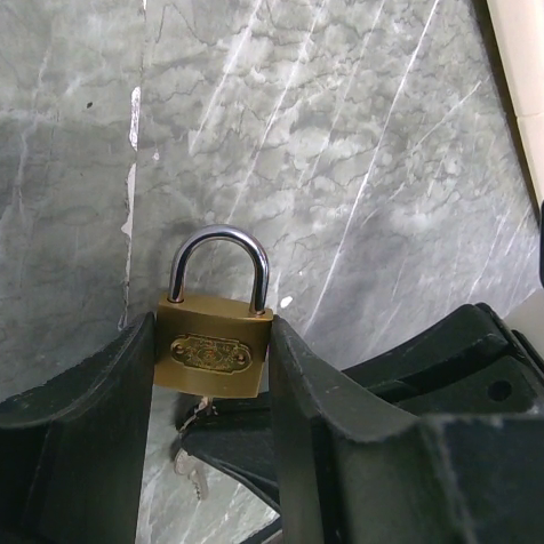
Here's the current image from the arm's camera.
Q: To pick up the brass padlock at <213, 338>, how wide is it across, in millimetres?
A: 35 mm
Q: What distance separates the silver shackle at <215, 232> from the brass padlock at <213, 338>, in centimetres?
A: 3.4 cm
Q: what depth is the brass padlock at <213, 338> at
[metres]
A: 0.141 m
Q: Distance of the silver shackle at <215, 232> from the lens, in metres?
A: 0.133 m
